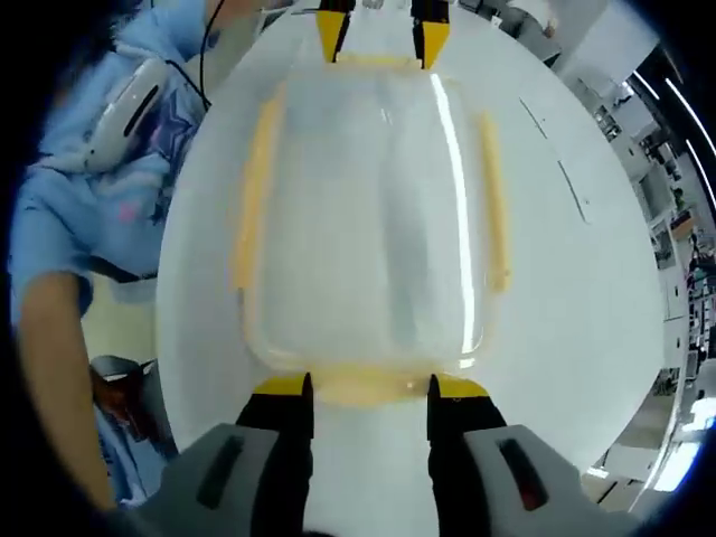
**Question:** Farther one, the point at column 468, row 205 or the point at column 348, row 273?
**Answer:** the point at column 468, row 205

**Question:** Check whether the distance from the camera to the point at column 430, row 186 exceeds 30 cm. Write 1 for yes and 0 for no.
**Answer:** 0

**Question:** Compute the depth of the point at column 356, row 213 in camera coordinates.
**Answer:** about 20.4 cm

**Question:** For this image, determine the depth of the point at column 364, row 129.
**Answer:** about 23.0 cm

